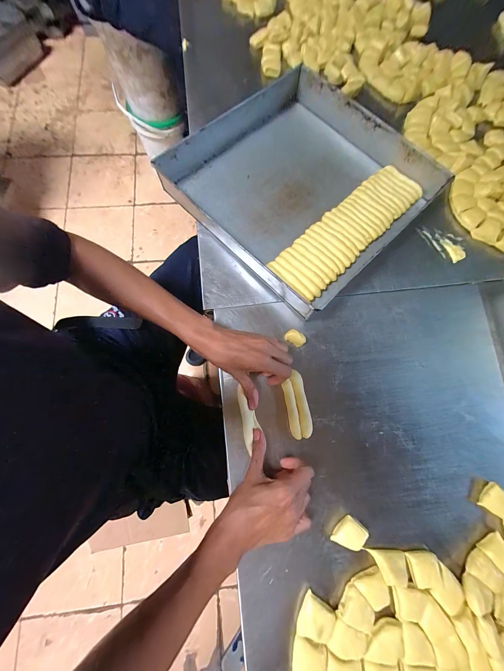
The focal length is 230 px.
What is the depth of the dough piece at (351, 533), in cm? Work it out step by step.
Edges: (335, 526), (366, 542)
True size ~ 5.0 cm
Size in the image = sqrt((366 - 335)**2 + (542 - 526)**2) = 35 px
Depth = focal length * true size / size in the image = 230 * 5.0 / 35 = 32.9 cm
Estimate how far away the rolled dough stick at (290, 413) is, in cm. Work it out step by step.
Edges: (286, 380), (297, 440)
True size ~ 9.7 cm
Size in the image = sqrt((297 - 286)**2 + (440 - 380)**2) = 61 px
Depth = focal length * true size / size in the image = 230 * 9.7 / 61 = 36.6 cm
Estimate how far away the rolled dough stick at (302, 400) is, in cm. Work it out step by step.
Edges: (295, 370), (309, 438)
True size ~ 11.2 cm
Size in the image = sqrt((309 - 295)**2 + (438 - 370)**2) = 69 px
Depth = focal length * true size / size in the image = 230 * 11.2 / 69 = 37.3 cm
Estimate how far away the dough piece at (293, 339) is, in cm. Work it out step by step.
Edges: (285, 332), (305, 343)
True size ~ 3.8 cm
Size in the image = sqrt((305 - 285)**2 + (343 - 332)**2) = 23 px
Depth = focal length * true size / size in the image = 230 * 3.8 / 23 = 38.0 cm
